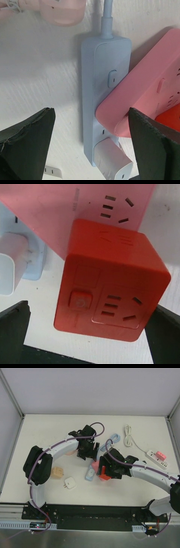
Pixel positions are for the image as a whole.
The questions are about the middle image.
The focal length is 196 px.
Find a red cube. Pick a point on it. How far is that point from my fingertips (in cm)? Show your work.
Where the fingertips would meet: at (85, 304), depth: about 14.9 cm
Red cube: at (112, 286), depth: about 10.9 cm
Ahead = object depth - fingertip depth = 10.9 - 14.9 = -4.0 cm
Right of the fingertips: about 1.5 cm
Down from the fingertips: about -1.5 cm
Total distance = sqrt(ahead^2 + right^2 + down^2) = sqrt((-4.0)^2 + 1.5^2 + (-1.5)^2) = 4.5 cm
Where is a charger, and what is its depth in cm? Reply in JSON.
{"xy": [3, 263], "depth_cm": 15.6}
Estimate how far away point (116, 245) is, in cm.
11.8
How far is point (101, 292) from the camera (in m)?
0.11
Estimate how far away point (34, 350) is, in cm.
32.0
